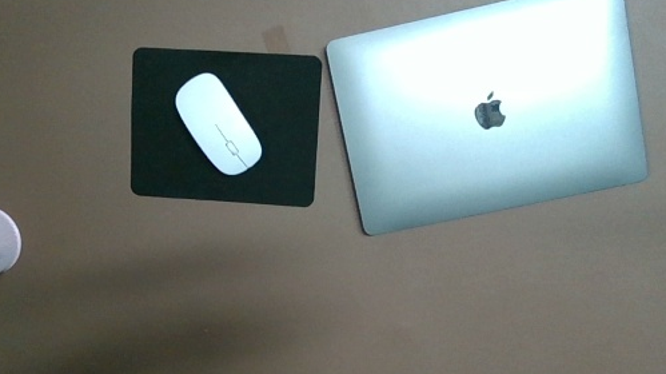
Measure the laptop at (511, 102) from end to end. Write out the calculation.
Actual size ≈ 30.1 cm
Opposite edges: (345, 137), (634, 77)
Apparent size = √((634 − 345)² + (137 − 77)²) = 295 px
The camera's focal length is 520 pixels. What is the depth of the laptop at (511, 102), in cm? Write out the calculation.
Depth = focal length × actual size / apparent size = 520 × 30.1 / 295 = 53.1 cm
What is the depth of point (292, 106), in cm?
55.6
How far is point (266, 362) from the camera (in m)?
0.598
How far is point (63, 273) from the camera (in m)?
0.599
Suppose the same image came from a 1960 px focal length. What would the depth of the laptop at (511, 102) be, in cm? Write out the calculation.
Depth = focal length × actual size / apparent size = 1960 × 30.1 / 295 = 200.0 cm
